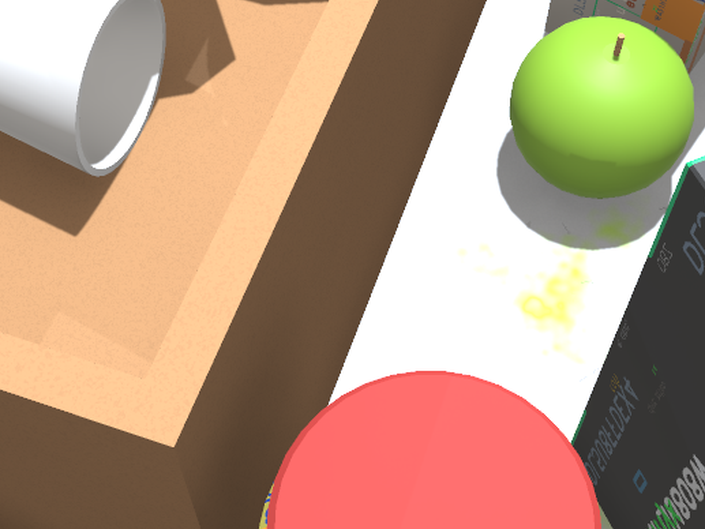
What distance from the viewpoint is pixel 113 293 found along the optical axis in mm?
470

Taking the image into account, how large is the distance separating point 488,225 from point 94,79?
175mm

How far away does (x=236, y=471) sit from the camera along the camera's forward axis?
0.33 meters

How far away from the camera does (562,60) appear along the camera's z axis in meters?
0.45

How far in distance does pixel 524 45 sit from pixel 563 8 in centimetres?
2.5

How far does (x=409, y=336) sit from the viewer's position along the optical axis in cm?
46.4

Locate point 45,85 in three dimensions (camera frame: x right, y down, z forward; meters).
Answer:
(-0.111, -0.065, 0.442)

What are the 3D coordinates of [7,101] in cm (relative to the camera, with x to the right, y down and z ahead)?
(-12.8, -6.0, 45.3)

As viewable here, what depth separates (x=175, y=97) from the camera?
51.7cm

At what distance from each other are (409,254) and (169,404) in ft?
0.75

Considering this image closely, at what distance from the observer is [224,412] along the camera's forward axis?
0.30 meters

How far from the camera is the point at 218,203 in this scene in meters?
0.49

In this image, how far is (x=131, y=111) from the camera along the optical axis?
0.51 metres

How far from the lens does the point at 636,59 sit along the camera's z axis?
1.469ft

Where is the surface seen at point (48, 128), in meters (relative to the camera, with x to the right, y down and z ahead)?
(-0.112, -0.050, 0.451)
